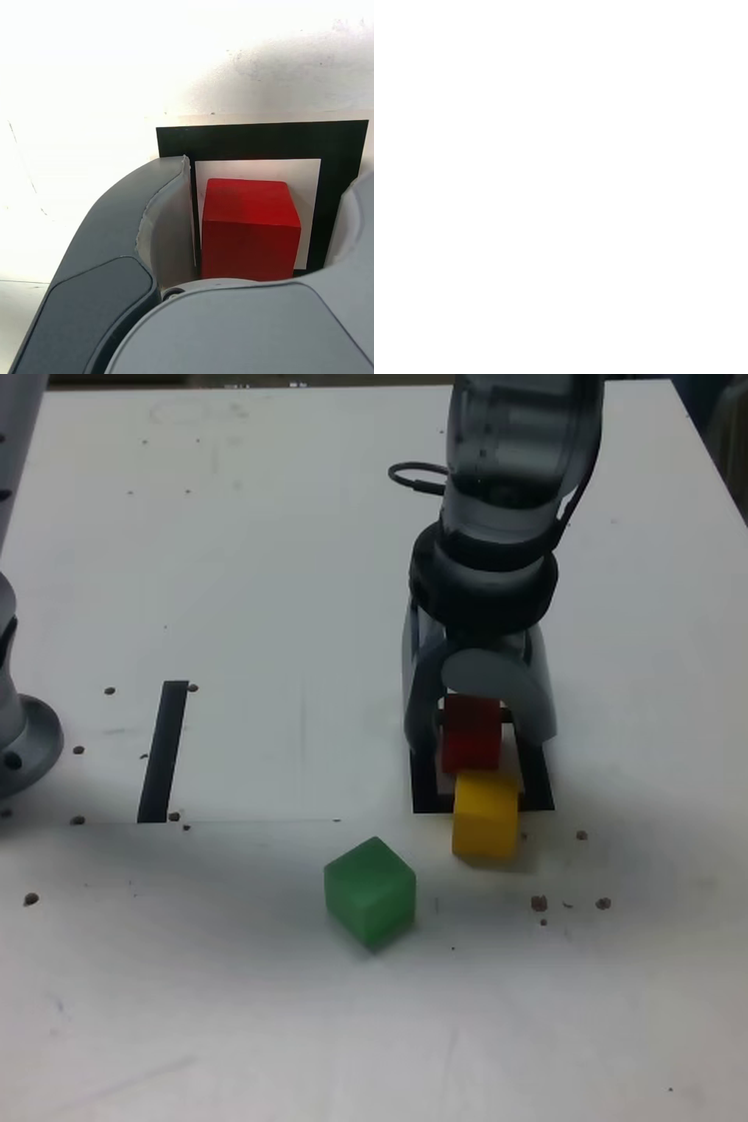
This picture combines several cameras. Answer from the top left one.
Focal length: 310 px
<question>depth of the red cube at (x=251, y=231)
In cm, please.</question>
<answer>12.4 centimetres</answer>
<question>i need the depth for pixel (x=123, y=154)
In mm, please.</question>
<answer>159 millimetres</answer>
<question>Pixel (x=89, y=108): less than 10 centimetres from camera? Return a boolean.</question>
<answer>false</answer>
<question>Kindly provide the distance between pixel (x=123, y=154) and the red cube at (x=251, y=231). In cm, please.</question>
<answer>7.7 centimetres</answer>
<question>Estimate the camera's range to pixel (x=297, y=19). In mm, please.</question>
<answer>121 millimetres</answer>
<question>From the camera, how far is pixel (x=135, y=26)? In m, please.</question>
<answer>0.130 metres</answer>
